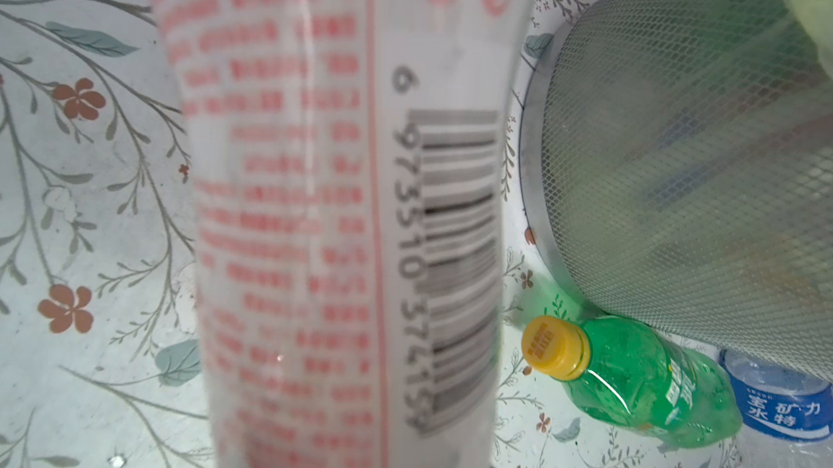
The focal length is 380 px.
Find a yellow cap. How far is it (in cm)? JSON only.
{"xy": [557, 352], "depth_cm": 19.6}
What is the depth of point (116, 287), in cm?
15.3
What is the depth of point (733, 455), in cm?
33.3
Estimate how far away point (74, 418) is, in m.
0.148
